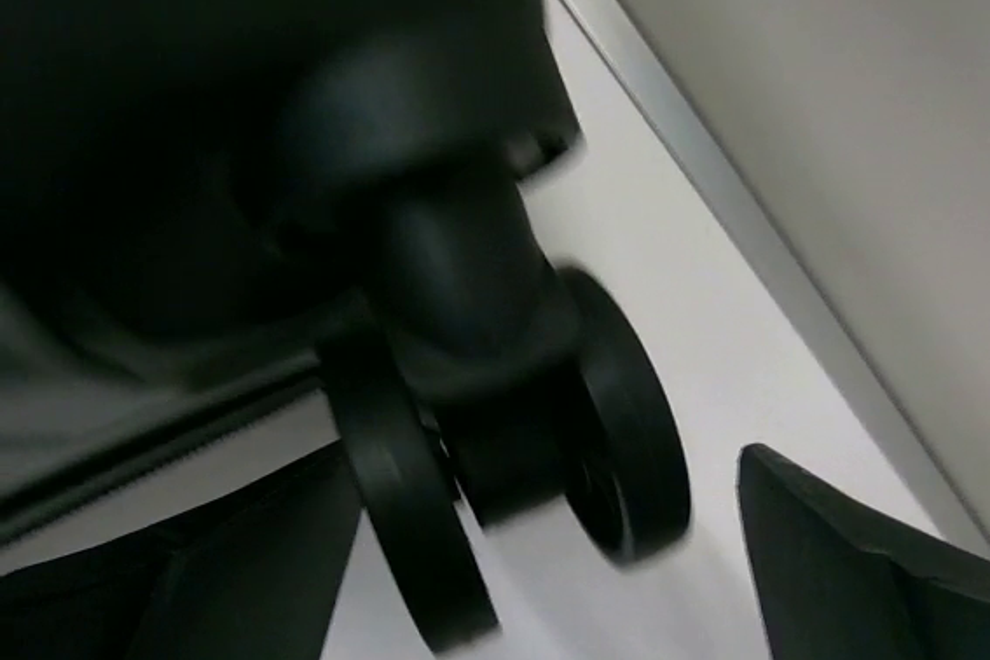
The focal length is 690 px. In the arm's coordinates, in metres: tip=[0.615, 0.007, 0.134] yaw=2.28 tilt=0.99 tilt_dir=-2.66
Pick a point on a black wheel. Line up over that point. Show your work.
Black wheel: pixel (397, 470)
Where the gripper would land: (547, 456)
Error right in the image: about -0.036 m
Error up in the image: about 0.002 m
Image right, in the arm's axes = (cos(yaw), sin(yaw)) = (cos(2.28), sin(2.28)) = (-0.651, 0.759)
Image up, in the arm's axes = (-sin(yaw), cos(yaw)) = (-0.759, -0.651)
Move = error right * image right + error up * image up = -0.036 * (-0.651, 0.759) + 0.002 * (-0.759, -0.651) = (0.022, -0.029) m
Goal = tip + move = (0.615, 0.007) + (0.022, -0.029) = (0.637, -0.022) m
Distance to move = sqrt(0.022^2 + (-0.029)^2) = 0.036 m
Lined up before the move (within 0.02 m)? 0.036 >= 0.02, so no
